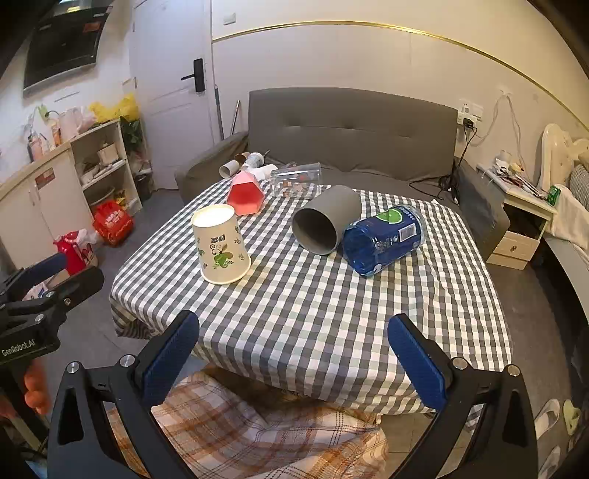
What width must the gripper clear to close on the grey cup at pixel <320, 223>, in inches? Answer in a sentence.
To grasp the grey cup at pixel <320, 223>, the gripper must open about 2.3 inches.
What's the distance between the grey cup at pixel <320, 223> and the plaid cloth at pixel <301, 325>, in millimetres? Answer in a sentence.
The grey cup at pixel <320, 223> and the plaid cloth at pixel <301, 325> sit about 170 millimetres from each other.
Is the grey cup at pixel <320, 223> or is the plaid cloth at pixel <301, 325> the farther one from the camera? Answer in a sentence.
For the grey cup at pixel <320, 223> versus the plaid cloth at pixel <301, 325>, the deeper object is the grey cup.
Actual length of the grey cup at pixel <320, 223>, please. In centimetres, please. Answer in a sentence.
Measured along its longest side, the grey cup at pixel <320, 223> is about 11.2 centimetres.
